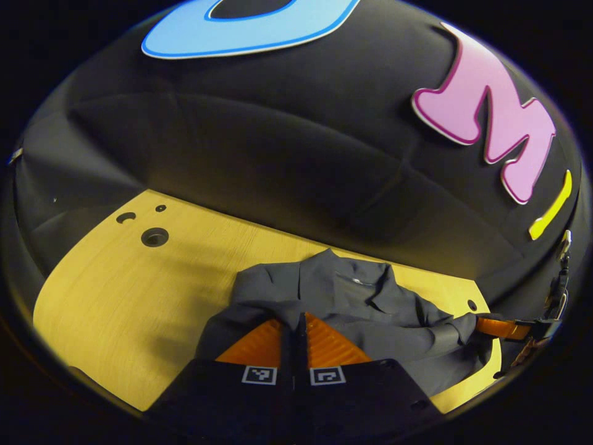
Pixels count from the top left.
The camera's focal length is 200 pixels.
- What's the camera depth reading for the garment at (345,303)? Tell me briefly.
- Close to 28.7 cm.
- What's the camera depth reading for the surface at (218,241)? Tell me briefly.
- Close to 34.0 cm.
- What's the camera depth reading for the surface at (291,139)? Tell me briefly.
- Close to 22.7 cm.
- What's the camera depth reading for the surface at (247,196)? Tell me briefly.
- Close to 32.2 cm.
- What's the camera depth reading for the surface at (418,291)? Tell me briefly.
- Close to 35.1 cm.
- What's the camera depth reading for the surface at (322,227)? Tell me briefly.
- Close to 34.8 cm.
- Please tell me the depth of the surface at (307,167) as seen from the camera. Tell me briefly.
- 25.5 cm.
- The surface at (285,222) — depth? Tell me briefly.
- Depth: 35.7 cm.
